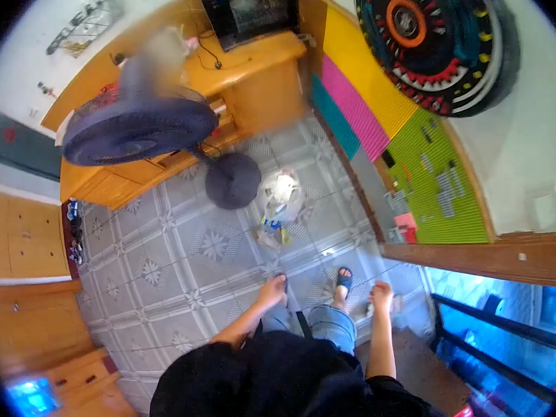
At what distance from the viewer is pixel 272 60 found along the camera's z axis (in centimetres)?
82.4

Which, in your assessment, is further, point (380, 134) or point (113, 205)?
point (113, 205)

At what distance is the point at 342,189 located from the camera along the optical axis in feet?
4.356

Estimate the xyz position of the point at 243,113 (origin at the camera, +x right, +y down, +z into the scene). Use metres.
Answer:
(-0.207, -0.567, 1.178)

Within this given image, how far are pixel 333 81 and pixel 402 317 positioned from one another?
4.742ft

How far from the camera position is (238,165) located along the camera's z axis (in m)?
1.349

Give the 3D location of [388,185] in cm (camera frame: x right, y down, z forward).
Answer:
(46.9, -10.2, 82.0)

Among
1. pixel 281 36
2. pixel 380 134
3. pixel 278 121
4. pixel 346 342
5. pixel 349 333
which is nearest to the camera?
pixel 346 342

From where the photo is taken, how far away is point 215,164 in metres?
1.393

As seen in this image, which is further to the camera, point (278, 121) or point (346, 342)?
point (278, 121)

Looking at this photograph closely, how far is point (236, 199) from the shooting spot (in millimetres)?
1338

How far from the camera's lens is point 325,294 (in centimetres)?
122.2

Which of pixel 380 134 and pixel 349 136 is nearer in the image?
pixel 380 134

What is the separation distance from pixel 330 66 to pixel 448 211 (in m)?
0.753

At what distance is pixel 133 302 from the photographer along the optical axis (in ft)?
4.307

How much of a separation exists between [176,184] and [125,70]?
1.099m

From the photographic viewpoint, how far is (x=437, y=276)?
1178 mm

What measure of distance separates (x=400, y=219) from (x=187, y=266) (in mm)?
1319

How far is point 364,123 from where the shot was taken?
770mm

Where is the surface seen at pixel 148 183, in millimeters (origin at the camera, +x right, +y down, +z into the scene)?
(-989, -196, 1414)

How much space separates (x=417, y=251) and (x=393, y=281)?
56.2 centimetres

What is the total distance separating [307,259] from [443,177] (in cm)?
95.3

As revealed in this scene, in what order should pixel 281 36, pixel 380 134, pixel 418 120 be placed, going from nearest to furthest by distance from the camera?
1. pixel 418 120
2. pixel 380 134
3. pixel 281 36
